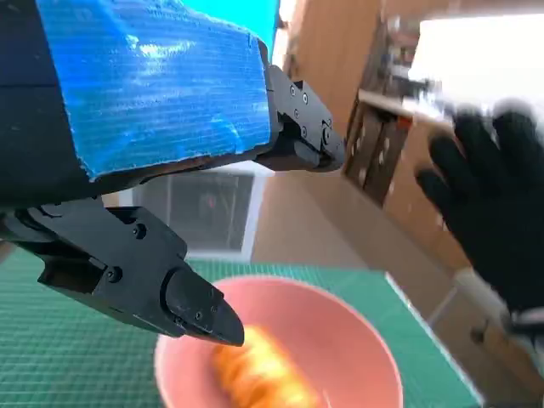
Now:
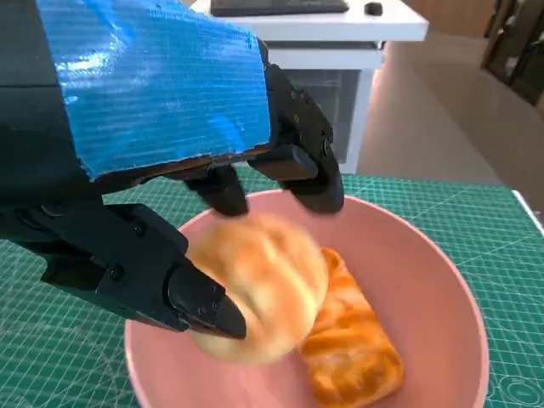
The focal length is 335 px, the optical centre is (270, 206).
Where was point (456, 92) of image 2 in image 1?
[326, 193]
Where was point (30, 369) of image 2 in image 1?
out of view
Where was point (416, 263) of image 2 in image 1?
[343, 327]
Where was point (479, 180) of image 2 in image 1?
[351, 266]
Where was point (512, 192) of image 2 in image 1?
[384, 276]
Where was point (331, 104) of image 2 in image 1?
[230, 200]
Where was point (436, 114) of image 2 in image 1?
[313, 210]
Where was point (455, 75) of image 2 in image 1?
[324, 179]
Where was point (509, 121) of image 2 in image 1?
[366, 219]
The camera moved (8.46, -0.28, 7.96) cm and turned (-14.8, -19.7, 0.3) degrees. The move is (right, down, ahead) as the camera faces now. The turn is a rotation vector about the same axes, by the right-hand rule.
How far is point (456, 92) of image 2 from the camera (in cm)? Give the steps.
Match in image 1: (326, 193)
Lens distortion: small
Without the rotation = (326, 193) rotated by (14.8, 19.7, -0.3) degrees = (464, 94)
Parallax in x = 464 - 456 = 8 px, too small to triangulate
Estimated depth ~ 233.0 cm
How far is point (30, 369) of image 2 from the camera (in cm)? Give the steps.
Match in image 1: out of view, so can't triangulate
Estimated depth ~ 24.9 cm
